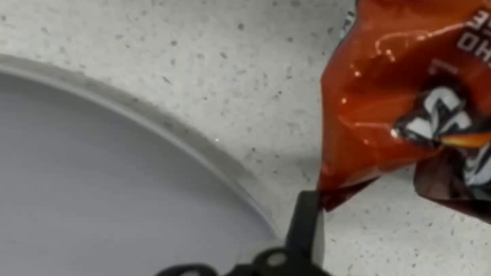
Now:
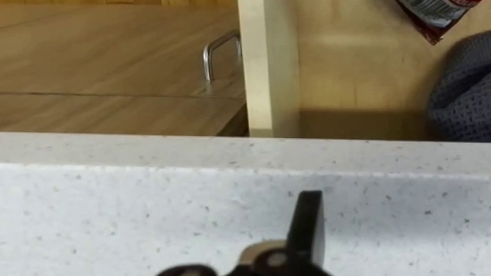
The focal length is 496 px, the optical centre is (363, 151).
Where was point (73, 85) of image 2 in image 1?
out of view
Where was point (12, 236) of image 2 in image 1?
out of view
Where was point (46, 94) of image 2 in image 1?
out of view
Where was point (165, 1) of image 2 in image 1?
out of view
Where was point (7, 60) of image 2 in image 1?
out of view
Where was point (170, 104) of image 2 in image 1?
out of view
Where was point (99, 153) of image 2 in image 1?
out of view
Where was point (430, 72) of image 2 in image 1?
out of view
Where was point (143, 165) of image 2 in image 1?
out of view
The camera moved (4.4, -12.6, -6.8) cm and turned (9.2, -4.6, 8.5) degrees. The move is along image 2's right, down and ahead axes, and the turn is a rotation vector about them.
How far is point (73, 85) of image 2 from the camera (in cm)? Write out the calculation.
Same point in image 1: out of view, so can't triangulate
Depth ≈ 43.6 cm
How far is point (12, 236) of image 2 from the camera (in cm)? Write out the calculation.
Same point in image 1: out of view, so can't triangulate
Depth ≈ 22.5 cm
